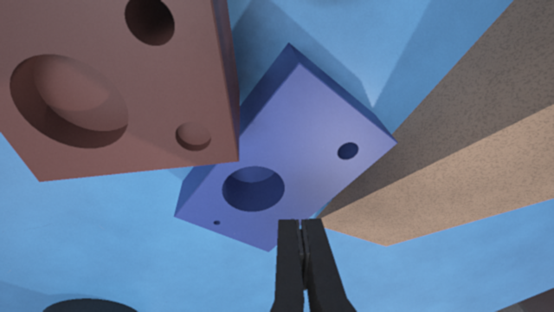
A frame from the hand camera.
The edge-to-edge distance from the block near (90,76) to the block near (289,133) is 0.005m.
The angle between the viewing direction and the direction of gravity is 37 degrees.
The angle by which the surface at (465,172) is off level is 21 degrees.
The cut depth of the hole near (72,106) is 0.011m.
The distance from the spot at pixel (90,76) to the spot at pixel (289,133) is 0.077m.
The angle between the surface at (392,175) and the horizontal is 90 degrees.
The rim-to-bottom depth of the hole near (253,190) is 0.025m.
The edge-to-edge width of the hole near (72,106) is 0.029m.
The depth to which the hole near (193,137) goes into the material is 0.004m.
